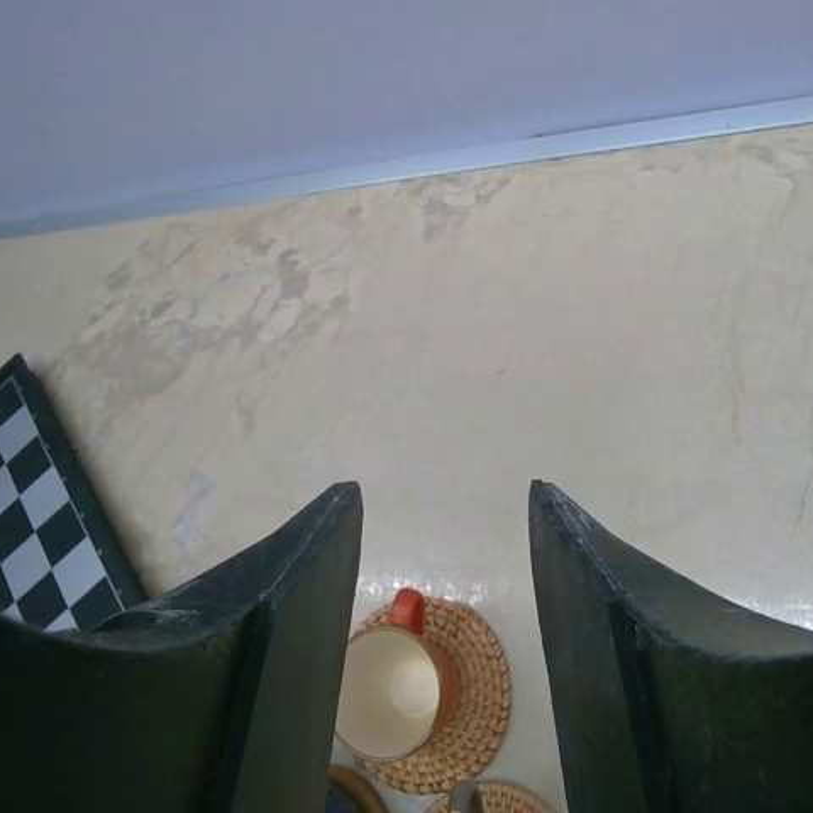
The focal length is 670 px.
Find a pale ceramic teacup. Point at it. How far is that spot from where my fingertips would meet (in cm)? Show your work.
Where the fingertips would meet: pixel (440, 497), depth ≈ 14.9 cm
Pale ceramic teacup: pixel (397, 693), depth ≈ 33.2 cm
Ahead = object depth − fingertip depth = 33.2 − 14.9 = 18.3 cm
Right of the fingertips ≈ -2.4 cm
Down from the fingertips ≈ 12.1 cm
Total distance = √(ahead² + right² + down²) = √(18.3² + (-2.4)² + 12.1²) = 22.1 cm
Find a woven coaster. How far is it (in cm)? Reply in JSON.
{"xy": [458, 752], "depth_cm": 36.7}
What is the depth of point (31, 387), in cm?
54.1
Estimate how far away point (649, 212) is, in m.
0.445
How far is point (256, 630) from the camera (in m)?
0.072
